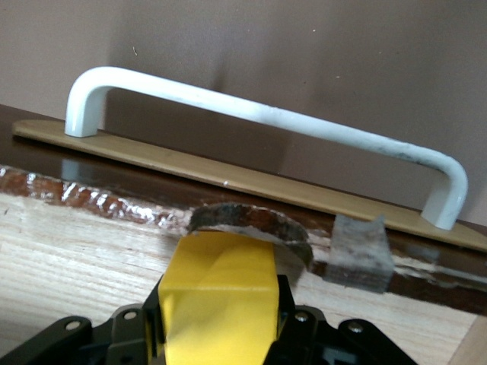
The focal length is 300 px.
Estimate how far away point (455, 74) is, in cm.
24.4
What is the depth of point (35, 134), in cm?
11.2
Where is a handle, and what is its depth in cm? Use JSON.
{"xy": [444, 205], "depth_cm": 12.3}
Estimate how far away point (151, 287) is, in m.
0.18
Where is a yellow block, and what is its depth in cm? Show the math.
Location: (218, 288)
Opposite edges: (160, 298), (278, 298)
Span in pixels = 278 − 160 = 118 px
Physical span ≈ 4.8 cm
Distance = focal length × physical span ÷ span in pixels = 300 × 4.8 ÷ 118 = 12.2 cm
